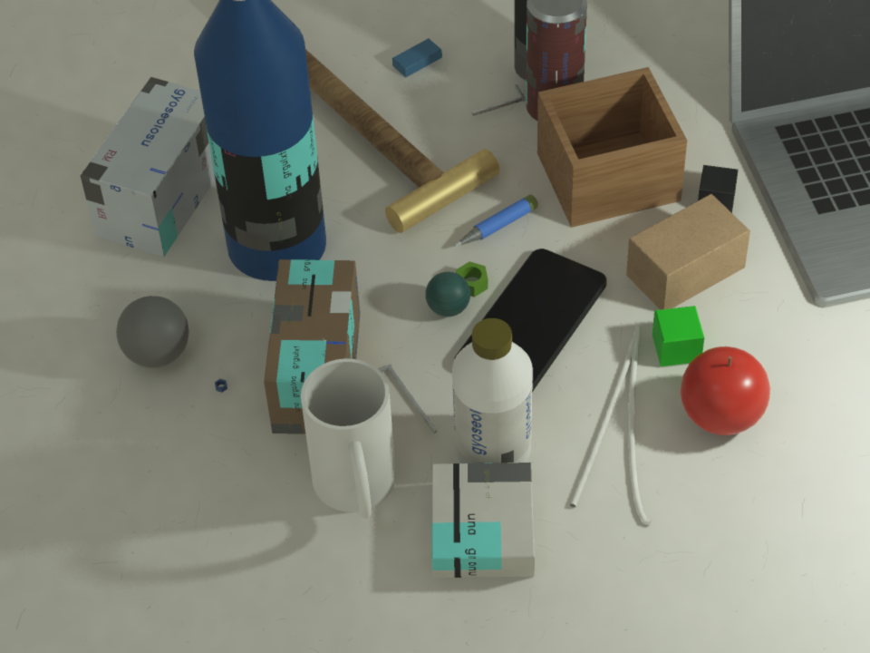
Please report the distance between the lens and the hammer at column 401, row 153.
roughly 1.74 metres
What's the camera's distance to the box at column 150, row 169?
roughly 1.66 metres
The point at column 217, row 475: more than 2.3 metres from the lens or not?
no
Say how much deeper the block at column 417, row 57 sits than the point at column 434, row 507.
roughly 0.34 metres
How far into the scene is the point at column 128, row 355, counting from the camera?
roughly 1.60 metres
camera to the cube at column 719, row 184 distance pls
roughly 1.69 metres
Distance from the cube at column 719, row 184 to the hammer at column 401, row 153?
roughly 0.28 metres
Which one is farther, camera-wise: the point at column 277, row 638 or the point at column 707, row 179?
the point at column 707, row 179
